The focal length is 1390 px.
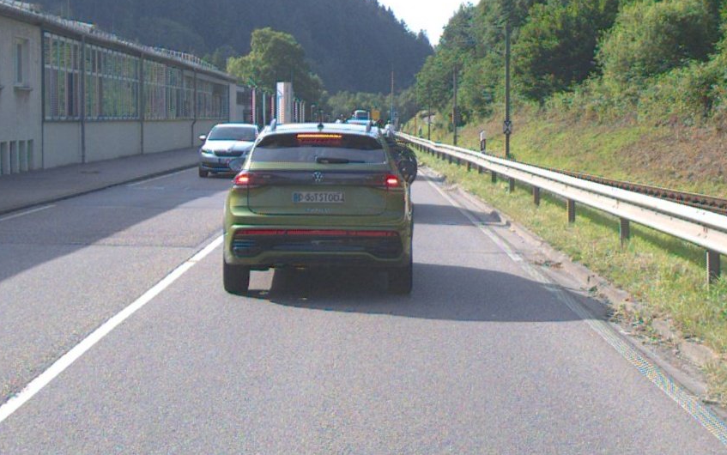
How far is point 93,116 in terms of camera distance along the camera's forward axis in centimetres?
4639

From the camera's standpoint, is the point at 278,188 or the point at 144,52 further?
the point at 144,52

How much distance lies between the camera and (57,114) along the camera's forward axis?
135 ft

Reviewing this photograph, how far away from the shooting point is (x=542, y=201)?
2391cm

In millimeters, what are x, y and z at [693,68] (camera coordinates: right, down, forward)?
(15434, -7089, 64424)

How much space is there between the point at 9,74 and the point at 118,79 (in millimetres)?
15500

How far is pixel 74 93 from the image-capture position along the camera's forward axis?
4342 centimetres

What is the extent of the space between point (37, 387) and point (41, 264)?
23.1 feet

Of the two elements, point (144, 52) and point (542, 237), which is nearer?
point (542, 237)

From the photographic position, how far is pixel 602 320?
1131cm

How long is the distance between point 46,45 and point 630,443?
4075cm

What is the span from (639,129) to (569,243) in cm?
5079

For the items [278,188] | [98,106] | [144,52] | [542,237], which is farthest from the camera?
[144,52]

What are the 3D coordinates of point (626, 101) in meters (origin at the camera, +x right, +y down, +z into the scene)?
(14.36, -6.56, 75.51)

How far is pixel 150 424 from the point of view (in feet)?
23.9

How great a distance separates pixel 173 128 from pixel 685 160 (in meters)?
26.9

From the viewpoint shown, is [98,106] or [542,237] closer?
[542,237]

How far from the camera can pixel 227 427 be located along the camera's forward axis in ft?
23.8

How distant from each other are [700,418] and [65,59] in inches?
1449

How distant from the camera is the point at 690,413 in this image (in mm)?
7686

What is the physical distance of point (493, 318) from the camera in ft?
37.3

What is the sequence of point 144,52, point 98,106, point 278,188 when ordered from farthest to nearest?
point 144,52, point 98,106, point 278,188

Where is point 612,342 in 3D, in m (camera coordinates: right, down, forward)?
(1.81, 0.79, 10.16)
